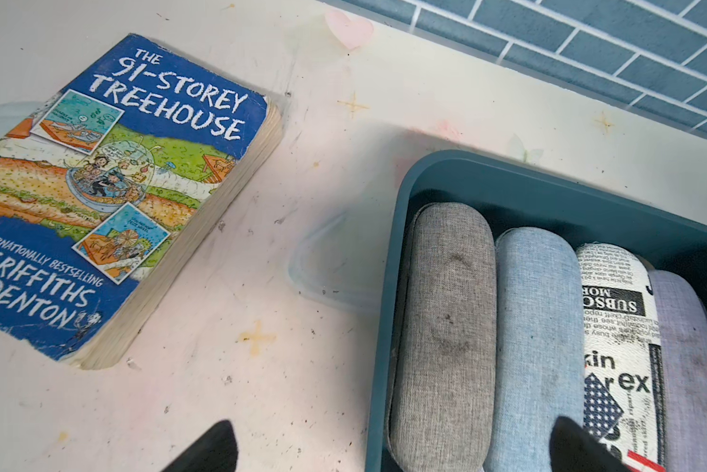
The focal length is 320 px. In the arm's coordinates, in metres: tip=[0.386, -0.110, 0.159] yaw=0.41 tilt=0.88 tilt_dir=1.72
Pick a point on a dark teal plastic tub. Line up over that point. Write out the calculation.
Dark teal plastic tub: at (518, 195)
Going straight down, the gripper lands at: (332, 393)
Gap right in the picture ≈ 0.138 m
Gap up in the picture ≈ 0.139 m
Picture right, in the arm's axes = (cos(yaw), sin(yaw)) = (cos(0.41), sin(0.41)) = (0.917, 0.399)
Picture up, in the arm's axes = (-sin(yaw), cos(yaw)) = (-0.399, 0.917)
Move = gap right × picture right + gap up × picture up = 0.138 × (0.917, 0.399) + 0.139 × (-0.399, 0.917) = (0.071, 0.183) m
New position = tip + move = (0.386, -0.110) + (0.071, 0.183) = (0.457, 0.073) m
Distance to move = √(0.071² + 0.183²) = 0.196 m
Lined up before the move (within 0.02 m)? 0.196 ≥ 0.02, so no
